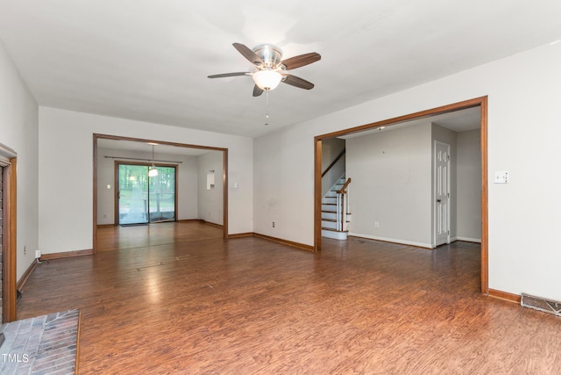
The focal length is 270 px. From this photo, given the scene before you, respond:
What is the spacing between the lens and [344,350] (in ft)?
6.13

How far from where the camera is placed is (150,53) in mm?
2586

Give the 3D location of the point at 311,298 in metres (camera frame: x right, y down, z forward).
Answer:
(0.32, 1.12, 2.77)

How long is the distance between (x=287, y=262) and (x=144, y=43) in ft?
10.8

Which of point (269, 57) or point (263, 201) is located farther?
point (263, 201)

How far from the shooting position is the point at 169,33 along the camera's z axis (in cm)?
227

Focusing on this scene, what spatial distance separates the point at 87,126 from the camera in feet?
15.3

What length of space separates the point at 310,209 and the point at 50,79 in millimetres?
4135

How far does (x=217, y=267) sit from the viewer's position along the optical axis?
389cm

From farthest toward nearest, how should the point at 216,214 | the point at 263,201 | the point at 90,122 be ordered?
the point at 216,214, the point at 263,201, the point at 90,122

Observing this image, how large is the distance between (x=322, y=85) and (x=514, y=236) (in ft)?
8.51

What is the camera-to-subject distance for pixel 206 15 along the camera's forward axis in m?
2.04

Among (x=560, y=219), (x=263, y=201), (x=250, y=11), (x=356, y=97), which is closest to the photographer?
(x=250, y=11)

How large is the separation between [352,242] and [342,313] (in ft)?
11.2

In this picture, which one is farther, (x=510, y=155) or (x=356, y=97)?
(x=356, y=97)

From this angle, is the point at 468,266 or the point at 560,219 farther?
the point at 468,266

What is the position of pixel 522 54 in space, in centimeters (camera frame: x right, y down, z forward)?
(232, -128, 260)

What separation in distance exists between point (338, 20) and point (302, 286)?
2.62 metres

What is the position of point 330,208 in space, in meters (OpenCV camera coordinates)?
(1.24, 0.53, 6.81)

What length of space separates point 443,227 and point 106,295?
5.85 meters

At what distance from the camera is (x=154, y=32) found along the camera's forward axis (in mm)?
2250

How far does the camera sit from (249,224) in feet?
21.8

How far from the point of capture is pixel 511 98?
8.76 feet
